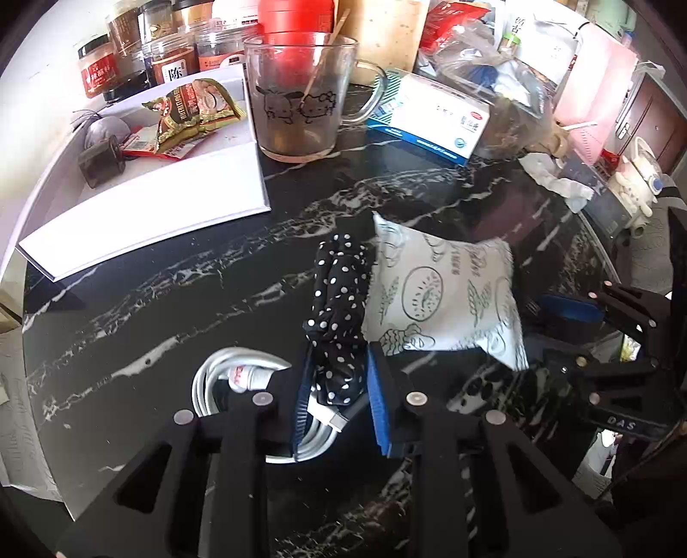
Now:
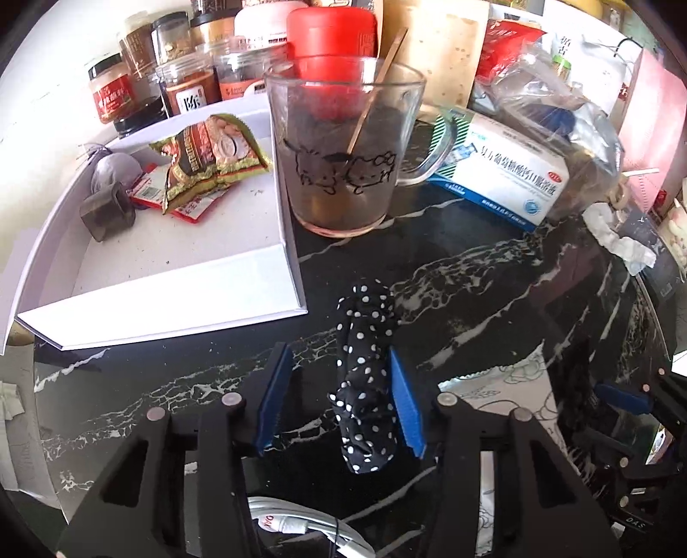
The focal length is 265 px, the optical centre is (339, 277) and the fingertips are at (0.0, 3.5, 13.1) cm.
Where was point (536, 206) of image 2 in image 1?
[464, 141]
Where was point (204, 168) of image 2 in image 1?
[190, 117]
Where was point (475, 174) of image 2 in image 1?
[409, 119]
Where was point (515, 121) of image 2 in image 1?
[449, 80]
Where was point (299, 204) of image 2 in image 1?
[265, 138]
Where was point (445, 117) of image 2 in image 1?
[380, 74]
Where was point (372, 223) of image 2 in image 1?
[321, 151]
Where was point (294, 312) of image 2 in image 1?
[260, 209]
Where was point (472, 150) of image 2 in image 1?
[405, 99]
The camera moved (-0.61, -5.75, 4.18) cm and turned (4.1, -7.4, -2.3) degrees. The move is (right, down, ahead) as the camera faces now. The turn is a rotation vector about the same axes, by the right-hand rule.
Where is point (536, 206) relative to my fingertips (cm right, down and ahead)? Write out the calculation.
In image 1: (464, 141)
Lens distortion: too large to triangulate
Depth ≈ 17.3 cm
Right of the camera ≈ 16.8 cm
Down from the camera ≈ -6.0 cm
From the fingertips = (right, down, depth) - fingertips = (16.8, -6.0, 17.3) - (0.0, 3.5, 13.1) = (16.8, -9.5, 4.2) cm
Would closing now pinch that exact spot? no
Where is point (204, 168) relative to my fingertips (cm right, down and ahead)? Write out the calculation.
In image 1: (190, 117)
Lens distortion: too large to triangulate
Depth ≈ 16.9 cm
Right of the camera ≈ -10.2 cm
Down from the camera ≈ -8.2 cm
From the fingertips = (right, down, depth) - fingertips = (-10.2, -8.2, 16.9) - (0.0, 3.5, 13.1) = (-10.2, -11.7, 3.8) cm
Would closing now pinch that exact spot? no
